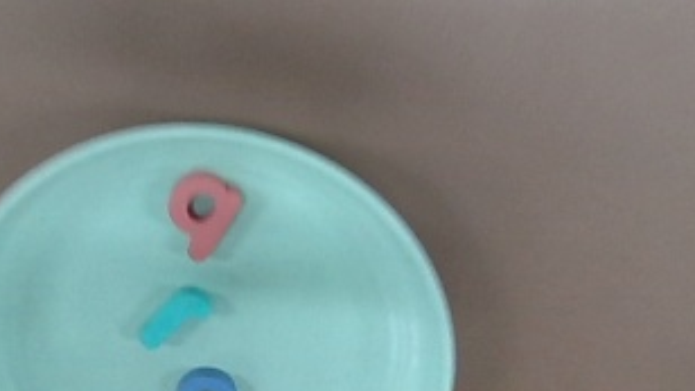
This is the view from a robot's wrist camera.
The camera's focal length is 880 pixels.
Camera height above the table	0.324 m
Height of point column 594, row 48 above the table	0.000 m
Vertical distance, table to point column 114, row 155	0.018 m
